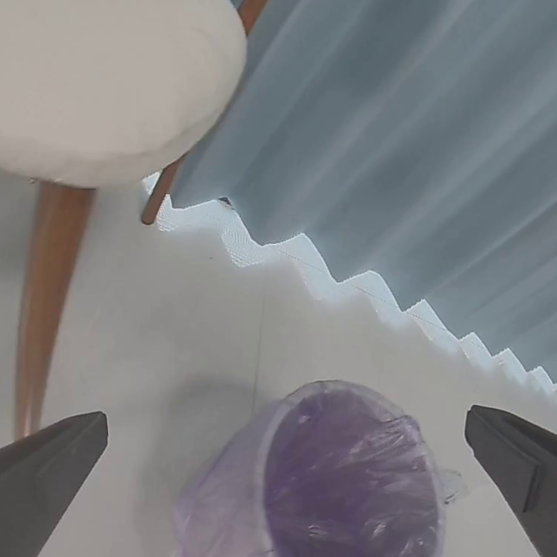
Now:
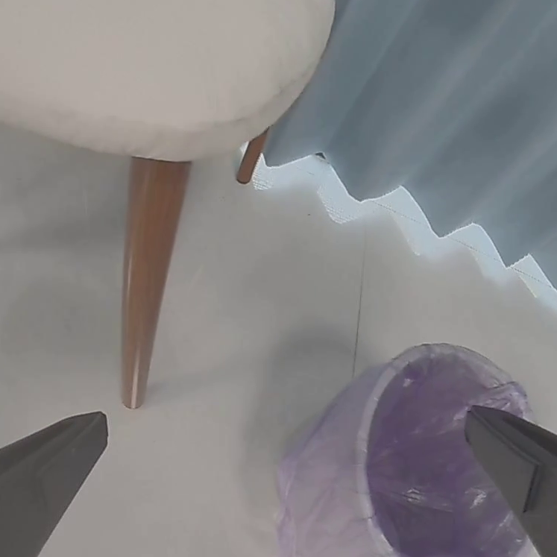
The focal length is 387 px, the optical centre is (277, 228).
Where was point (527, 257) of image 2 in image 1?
[421, 302]
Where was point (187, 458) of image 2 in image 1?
[83, 502]
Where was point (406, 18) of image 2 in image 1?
[312, 76]
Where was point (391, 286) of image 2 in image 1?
[290, 330]
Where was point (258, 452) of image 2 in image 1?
[157, 495]
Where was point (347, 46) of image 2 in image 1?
[255, 98]
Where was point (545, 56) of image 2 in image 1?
[438, 118]
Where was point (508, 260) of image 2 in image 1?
[403, 305]
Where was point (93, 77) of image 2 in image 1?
[14, 103]
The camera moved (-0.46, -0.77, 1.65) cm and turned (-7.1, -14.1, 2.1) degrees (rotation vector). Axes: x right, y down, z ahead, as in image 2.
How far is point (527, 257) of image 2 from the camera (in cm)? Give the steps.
In image 1: (421, 302)
Lens distortion: too large to triangulate
Estimated depth ≈ 83.4 cm
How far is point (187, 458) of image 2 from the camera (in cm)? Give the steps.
In image 1: (83, 502)
Lens distortion: too large to triangulate
Estimated depth ≈ 45.5 cm
